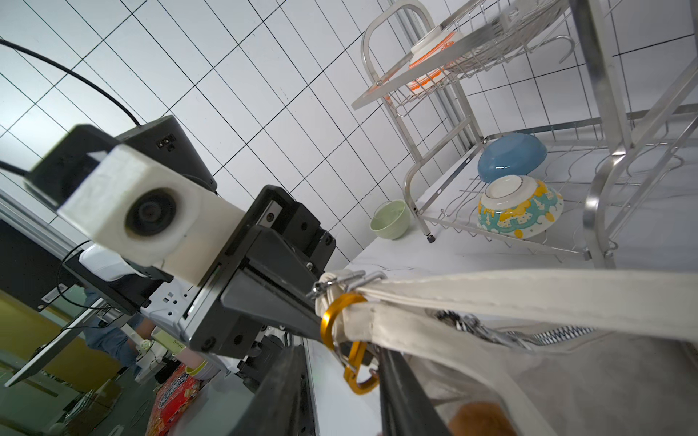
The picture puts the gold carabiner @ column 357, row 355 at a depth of 4 inches.
